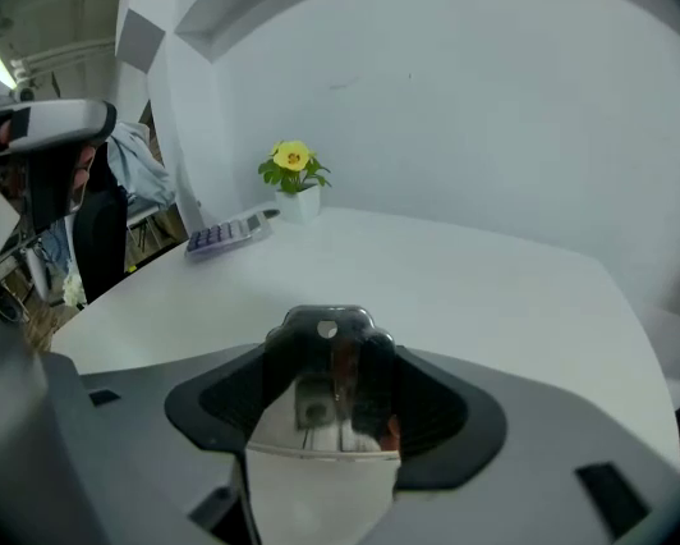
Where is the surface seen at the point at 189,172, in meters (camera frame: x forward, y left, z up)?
(0.582, 0.598, 0.383)

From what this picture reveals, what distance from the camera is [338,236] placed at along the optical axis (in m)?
0.325

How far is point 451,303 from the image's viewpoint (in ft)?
0.649

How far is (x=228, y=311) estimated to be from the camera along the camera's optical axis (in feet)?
0.680

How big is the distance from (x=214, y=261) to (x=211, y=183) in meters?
0.626

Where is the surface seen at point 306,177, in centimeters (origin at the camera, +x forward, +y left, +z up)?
(32.3, 6.2, 17.4)

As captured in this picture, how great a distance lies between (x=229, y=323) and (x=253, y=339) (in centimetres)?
4.0

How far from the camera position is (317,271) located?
256 millimetres

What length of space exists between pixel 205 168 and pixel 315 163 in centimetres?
64.2

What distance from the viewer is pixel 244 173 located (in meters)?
0.697

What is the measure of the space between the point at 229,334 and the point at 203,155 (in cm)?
80.5

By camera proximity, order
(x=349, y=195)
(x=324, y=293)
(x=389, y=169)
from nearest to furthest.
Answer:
1. (x=324, y=293)
2. (x=389, y=169)
3. (x=349, y=195)

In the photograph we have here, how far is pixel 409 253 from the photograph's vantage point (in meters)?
0.273

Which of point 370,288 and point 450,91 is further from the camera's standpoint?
point 450,91

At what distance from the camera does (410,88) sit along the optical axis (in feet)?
0.938

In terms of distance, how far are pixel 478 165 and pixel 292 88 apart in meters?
0.530

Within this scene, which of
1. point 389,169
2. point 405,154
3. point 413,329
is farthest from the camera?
point 389,169

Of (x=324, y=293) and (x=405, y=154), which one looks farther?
(x=405, y=154)

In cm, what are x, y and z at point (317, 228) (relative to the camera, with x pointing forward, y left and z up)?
(35.4, 4.2, 8.3)

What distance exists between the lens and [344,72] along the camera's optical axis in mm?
318

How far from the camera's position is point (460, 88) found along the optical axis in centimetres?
24.1

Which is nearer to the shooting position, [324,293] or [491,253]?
[324,293]

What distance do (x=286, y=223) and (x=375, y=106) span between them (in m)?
0.338
